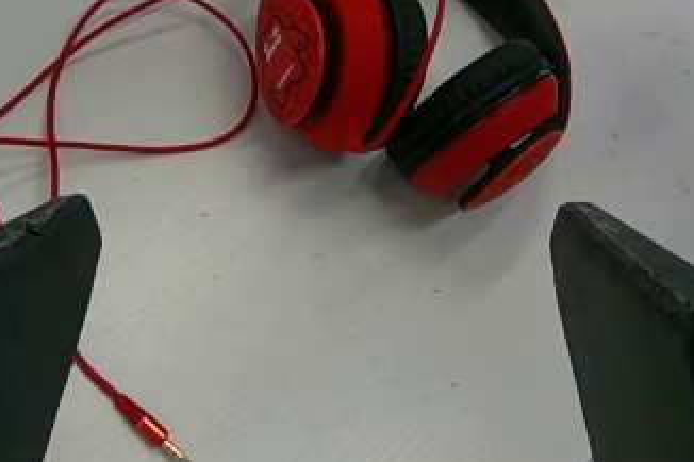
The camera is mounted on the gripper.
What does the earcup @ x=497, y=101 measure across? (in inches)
1.6 inches.
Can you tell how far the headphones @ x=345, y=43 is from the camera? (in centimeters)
36.0 centimeters.
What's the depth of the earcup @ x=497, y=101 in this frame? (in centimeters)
37.1 centimeters.
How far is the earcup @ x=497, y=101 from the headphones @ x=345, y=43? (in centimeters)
7.2 centimeters.
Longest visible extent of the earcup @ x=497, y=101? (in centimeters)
8.3 centimeters.
